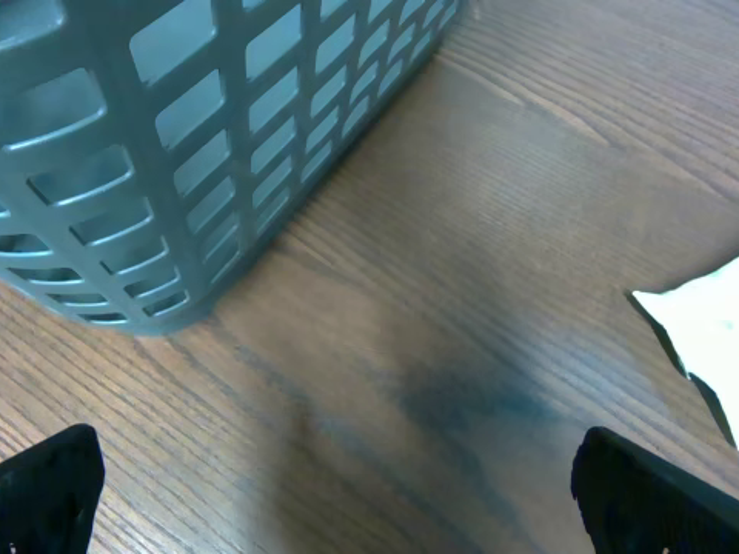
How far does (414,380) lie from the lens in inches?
9.80

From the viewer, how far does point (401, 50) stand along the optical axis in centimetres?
27.0

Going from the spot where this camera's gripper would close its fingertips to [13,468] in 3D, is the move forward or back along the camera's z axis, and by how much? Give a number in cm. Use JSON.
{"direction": "back", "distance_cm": 2.2}

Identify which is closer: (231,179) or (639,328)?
(231,179)

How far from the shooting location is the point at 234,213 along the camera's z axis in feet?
0.644

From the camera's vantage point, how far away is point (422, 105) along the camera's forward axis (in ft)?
1.110

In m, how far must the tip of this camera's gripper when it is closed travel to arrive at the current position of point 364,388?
0.151

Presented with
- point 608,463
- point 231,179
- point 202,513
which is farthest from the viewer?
point 202,513

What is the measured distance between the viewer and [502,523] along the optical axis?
0.222m

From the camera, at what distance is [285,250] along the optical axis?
276mm

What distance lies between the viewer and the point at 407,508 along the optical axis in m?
0.221

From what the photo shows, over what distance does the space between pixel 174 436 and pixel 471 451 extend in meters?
0.138

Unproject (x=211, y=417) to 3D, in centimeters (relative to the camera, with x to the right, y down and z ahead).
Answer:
(-7.5, 6.6, 23.1)

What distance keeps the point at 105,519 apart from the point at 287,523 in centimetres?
7.9

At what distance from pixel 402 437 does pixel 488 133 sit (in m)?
0.204

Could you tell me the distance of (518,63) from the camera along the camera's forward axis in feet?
1.203

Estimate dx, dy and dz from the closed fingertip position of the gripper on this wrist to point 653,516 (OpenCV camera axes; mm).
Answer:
(49, 1, -19)

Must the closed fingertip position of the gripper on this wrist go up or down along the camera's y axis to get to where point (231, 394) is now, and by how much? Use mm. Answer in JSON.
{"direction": "down", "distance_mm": 23}

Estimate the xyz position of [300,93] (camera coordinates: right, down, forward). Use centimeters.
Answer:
(-2.5, -6.8, 18.2)

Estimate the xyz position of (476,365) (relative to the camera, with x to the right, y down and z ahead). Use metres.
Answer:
(0.053, 0.044, 0.255)

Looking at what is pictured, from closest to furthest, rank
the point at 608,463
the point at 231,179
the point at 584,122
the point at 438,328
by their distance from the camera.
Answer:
the point at 608,463 < the point at 231,179 < the point at 438,328 < the point at 584,122

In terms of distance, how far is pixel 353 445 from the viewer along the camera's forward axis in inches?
9.12

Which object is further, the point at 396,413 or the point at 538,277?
the point at 538,277

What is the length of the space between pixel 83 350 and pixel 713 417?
1.024ft

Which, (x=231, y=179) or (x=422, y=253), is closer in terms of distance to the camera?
(x=231, y=179)

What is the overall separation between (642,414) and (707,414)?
0.107 ft

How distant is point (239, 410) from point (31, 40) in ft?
0.600
